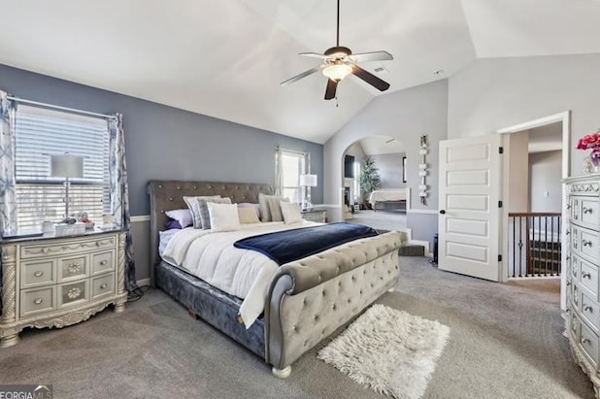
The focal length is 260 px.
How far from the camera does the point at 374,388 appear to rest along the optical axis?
1738 mm

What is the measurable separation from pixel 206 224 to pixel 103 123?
70.5 inches

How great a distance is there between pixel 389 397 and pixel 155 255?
125 inches

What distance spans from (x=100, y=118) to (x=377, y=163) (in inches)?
391

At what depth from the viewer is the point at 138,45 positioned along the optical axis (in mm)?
2869

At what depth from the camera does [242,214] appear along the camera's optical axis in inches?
155

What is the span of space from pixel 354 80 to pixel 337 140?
1.78 metres

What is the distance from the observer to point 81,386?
1.80 meters

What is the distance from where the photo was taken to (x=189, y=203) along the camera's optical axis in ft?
11.5

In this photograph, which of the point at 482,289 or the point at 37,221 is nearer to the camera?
the point at 37,221

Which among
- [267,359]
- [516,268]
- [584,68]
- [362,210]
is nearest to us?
[267,359]

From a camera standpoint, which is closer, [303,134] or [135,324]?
[135,324]

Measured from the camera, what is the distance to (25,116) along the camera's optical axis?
2.79 metres

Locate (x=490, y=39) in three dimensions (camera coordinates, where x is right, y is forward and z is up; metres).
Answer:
(2.47, 3.37, 2.07)

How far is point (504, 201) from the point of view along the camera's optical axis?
152 inches

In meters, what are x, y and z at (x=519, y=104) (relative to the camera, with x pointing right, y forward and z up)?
(2.99, 3.55, 1.30)

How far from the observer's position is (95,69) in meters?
2.98

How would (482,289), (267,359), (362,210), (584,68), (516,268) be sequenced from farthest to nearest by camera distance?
1. (362,210)
2. (516,268)
3. (482,289)
4. (584,68)
5. (267,359)

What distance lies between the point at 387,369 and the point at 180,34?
3.76m

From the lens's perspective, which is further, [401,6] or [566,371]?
[401,6]

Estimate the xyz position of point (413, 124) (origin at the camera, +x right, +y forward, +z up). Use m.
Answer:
(2.25, 5.21, 1.49)

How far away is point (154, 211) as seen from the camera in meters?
3.57

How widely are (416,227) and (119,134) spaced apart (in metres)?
5.18
